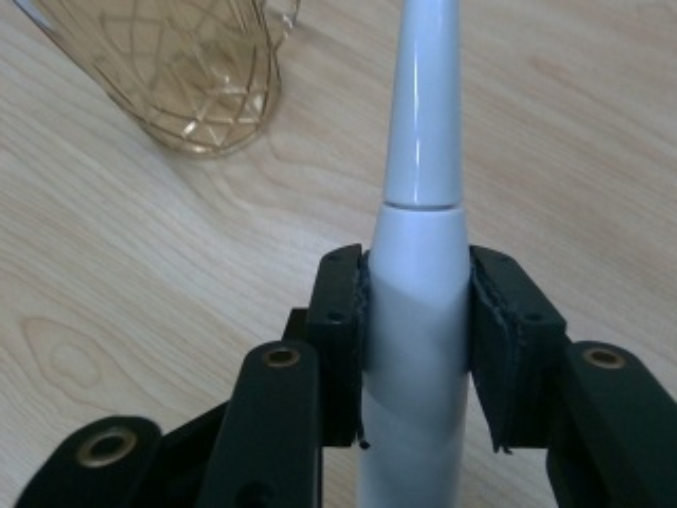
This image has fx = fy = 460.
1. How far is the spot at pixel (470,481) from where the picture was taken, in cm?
around 15.7 cm
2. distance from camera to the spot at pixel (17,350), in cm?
around 19.8 cm
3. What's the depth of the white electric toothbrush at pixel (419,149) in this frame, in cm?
around 8.4 cm
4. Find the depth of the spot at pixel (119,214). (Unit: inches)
around 8.4 in
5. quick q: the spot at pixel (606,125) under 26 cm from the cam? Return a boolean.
true
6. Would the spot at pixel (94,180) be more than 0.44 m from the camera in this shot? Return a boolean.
false
